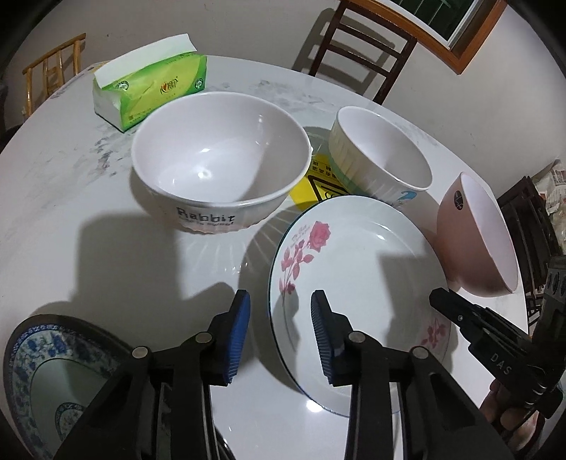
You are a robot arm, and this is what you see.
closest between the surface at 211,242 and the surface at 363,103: The surface at 211,242
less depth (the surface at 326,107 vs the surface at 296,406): The surface at 296,406
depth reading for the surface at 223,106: 14.5 cm
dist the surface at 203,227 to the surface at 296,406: 13.2 cm
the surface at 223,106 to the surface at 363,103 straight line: 34.3 cm
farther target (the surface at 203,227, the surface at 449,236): The surface at 449,236
